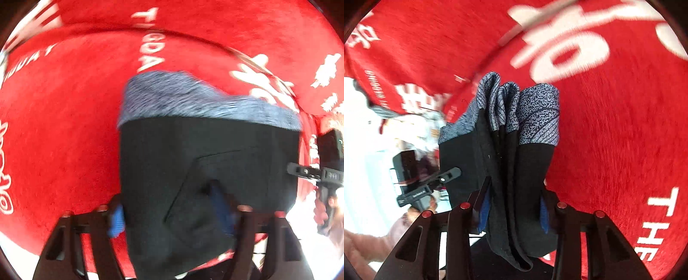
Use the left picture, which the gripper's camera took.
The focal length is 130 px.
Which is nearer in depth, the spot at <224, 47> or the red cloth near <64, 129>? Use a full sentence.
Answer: Of the red cloth near <64, 129> and the spot at <224, 47>, the one nearer the lens is the red cloth near <64, 129>.
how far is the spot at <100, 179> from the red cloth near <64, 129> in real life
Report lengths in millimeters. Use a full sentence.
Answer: The real-world distance between the red cloth near <64, 129> and the spot at <100, 179> is approximately 75 mm.
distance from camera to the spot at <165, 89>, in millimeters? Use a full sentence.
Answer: In camera coordinates, the spot at <165, 89> has a depth of 137 mm.
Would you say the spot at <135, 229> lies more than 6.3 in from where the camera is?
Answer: no
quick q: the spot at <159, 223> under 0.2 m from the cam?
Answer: yes
